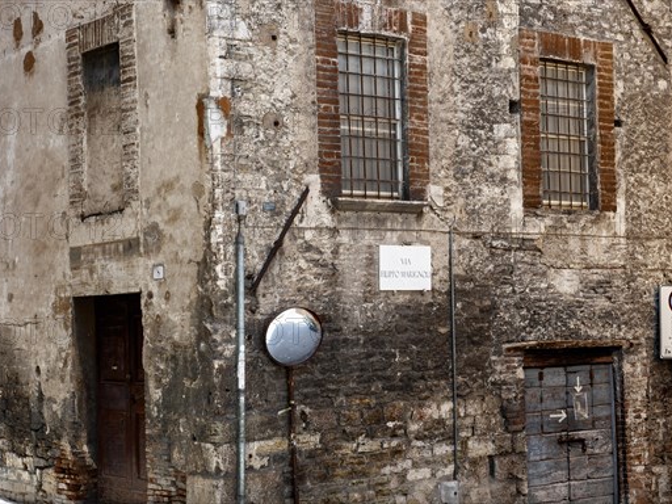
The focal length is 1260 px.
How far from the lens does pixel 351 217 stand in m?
11.3

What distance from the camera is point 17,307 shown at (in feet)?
43.6

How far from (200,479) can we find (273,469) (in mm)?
625

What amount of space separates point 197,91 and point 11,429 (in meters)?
4.85

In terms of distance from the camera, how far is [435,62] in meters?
11.9

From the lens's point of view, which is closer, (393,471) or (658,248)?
(393,471)

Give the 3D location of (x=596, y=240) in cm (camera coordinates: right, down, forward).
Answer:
(270, -12, 1304)

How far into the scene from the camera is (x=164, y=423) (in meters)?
11.1

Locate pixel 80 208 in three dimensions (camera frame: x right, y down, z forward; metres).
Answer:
(-2.49, -0.43, 12.26)

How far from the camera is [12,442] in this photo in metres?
13.4

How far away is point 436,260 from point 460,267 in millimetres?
312

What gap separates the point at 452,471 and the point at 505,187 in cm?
282

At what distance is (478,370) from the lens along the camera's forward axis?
12151 mm

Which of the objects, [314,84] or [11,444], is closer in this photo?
[314,84]

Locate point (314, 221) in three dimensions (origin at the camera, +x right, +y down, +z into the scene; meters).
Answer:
(-0.19, -0.27, 11.05)

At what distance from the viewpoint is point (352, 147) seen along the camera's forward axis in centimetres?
1156

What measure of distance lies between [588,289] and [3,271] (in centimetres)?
622

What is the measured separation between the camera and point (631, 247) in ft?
43.7

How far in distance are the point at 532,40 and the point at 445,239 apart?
2329 mm

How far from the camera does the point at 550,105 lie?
42.6ft
